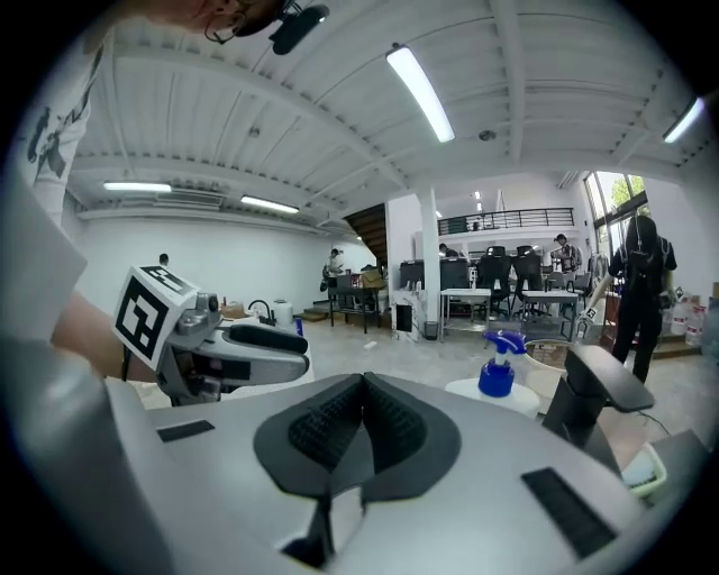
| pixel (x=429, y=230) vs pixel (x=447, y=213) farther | Pixel (x=447, y=213). |
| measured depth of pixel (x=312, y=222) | 5.13 metres. |
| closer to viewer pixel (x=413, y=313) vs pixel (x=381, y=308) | Pixel (x=413, y=313). |
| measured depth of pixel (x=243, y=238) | 3.88 metres. |
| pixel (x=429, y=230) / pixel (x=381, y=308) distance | 1.95 metres. |
